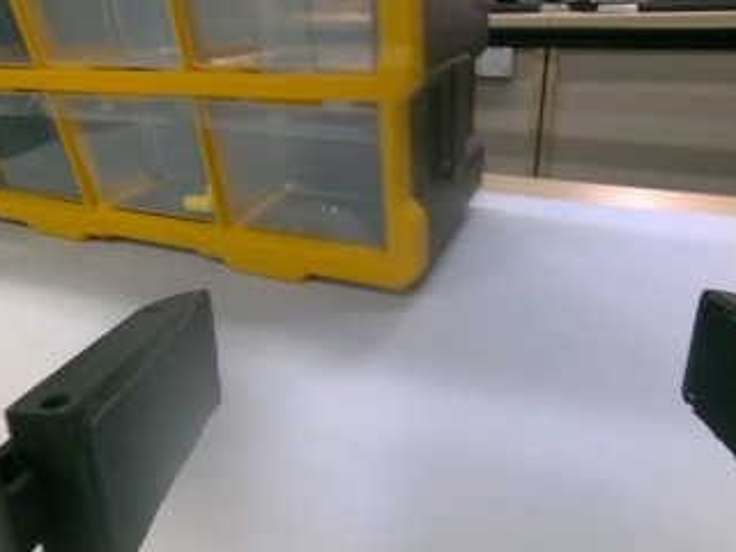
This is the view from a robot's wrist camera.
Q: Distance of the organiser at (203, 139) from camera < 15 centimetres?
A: no
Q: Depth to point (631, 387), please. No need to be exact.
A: Its depth is about 21 centimetres.
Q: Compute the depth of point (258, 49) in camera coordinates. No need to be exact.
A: Point (258, 49) sits about 26 centimetres away.
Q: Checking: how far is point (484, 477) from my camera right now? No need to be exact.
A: Roughly 18 centimetres from the viewpoint.
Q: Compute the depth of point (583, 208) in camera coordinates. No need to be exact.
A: I'd estimate 37 centimetres.
